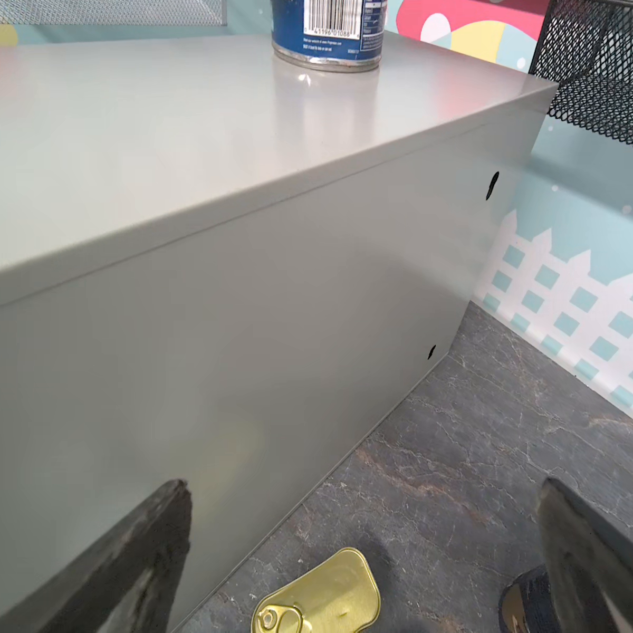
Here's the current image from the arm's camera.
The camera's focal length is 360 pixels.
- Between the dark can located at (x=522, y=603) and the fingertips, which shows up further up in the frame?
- In the frame, the fingertips appear further up.
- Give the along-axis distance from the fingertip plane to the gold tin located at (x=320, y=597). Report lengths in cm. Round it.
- The approach depth from the fingertips to the gold tin located at (x=320, y=597) is about 10 cm.
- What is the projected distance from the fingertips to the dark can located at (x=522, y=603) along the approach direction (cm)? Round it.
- Along the gripper's pointing direction, the dark can located at (x=522, y=603) lies ahead of the fingertips by 10 cm.
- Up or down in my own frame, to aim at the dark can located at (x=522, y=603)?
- Pointing the TCP at the dark can located at (x=522, y=603) means moving it in the image down.
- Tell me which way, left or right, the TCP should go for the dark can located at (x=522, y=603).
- Aligning the TCP with the dark can located at (x=522, y=603) requires a shift to the right.
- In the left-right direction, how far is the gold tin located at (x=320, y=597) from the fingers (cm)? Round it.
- The off-center distance of the gold tin located at (x=320, y=597) from the gripper centerline is 3 cm left.
